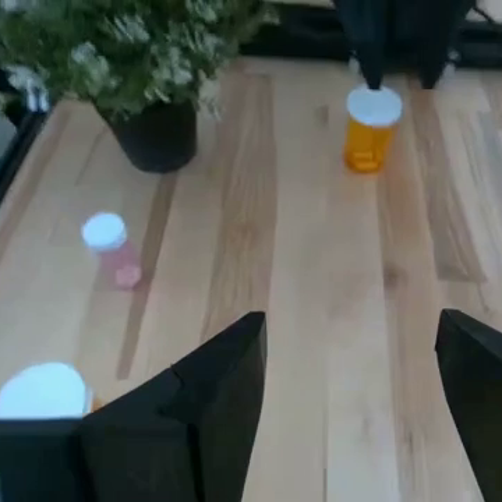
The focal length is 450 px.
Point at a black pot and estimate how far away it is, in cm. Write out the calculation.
Pixel: (155, 134)
Opposite edges: (124, 151), (196, 125)
Size in pixels = sqrt((196 - 124)^2 + (151 - 125)^2) = 77 px
Actual size: about 6.5 cm
Depth = focal length * actual size / size in pixels = 450 * 6.5 / 77 = 38.0 cm
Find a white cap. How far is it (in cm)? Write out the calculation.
Pixel: (371, 105)
Opposite edges: (347, 105), (402, 105)
Size in pixels = 402 - 347 = 55 px
Actual size: about 4.6 cm
Depth = focal length * actual size / size in pixels = 450 * 4.6 / 55 = 37.6 cm
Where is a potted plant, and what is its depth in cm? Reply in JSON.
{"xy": [127, 55], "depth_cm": 27.8}
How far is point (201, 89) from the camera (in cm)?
31.3
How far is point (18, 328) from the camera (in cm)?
31.8
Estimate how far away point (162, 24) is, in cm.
27.6
